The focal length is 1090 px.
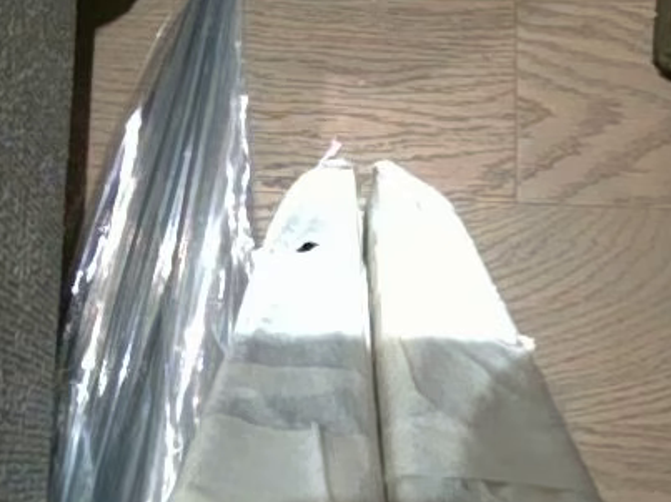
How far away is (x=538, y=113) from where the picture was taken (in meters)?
0.687

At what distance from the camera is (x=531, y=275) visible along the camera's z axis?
667 millimetres

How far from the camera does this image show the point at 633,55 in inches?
27.52

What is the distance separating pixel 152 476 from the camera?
1.842ft

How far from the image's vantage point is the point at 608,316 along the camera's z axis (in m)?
0.667

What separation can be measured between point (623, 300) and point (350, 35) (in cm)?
23.5

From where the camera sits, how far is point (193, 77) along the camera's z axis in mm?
660

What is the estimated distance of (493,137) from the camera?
682mm

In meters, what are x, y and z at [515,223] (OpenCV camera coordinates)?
(0.107, -0.017, 0.672)

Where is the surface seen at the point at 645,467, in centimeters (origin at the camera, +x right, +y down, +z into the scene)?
(18.1, 12.9, 65.3)

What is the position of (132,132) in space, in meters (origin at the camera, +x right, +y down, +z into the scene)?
(-0.128, -0.074, 0.661)

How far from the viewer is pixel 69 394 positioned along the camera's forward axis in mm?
581

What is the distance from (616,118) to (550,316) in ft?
0.439

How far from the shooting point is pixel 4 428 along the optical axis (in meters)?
0.419

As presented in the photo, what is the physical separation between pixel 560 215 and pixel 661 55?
12.2 cm
